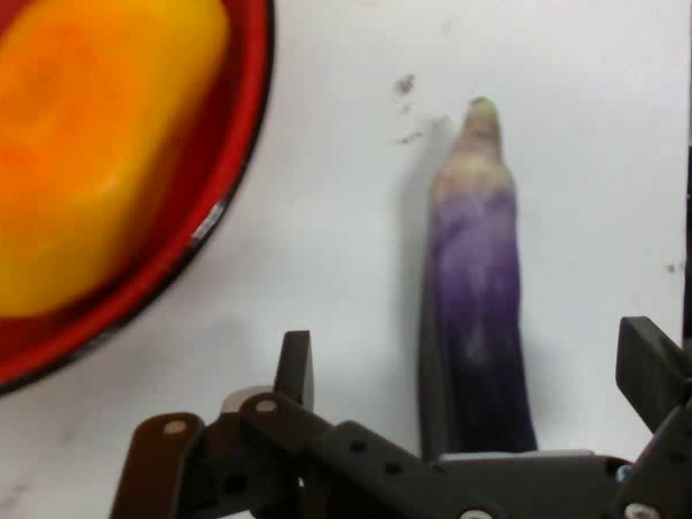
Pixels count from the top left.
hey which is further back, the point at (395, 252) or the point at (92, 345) the point at (395, 252)
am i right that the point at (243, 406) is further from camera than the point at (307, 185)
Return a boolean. false
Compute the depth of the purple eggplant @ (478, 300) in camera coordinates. 218 mm
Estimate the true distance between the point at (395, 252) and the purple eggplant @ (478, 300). 39 mm
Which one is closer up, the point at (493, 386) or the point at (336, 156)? the point at (493, 386)
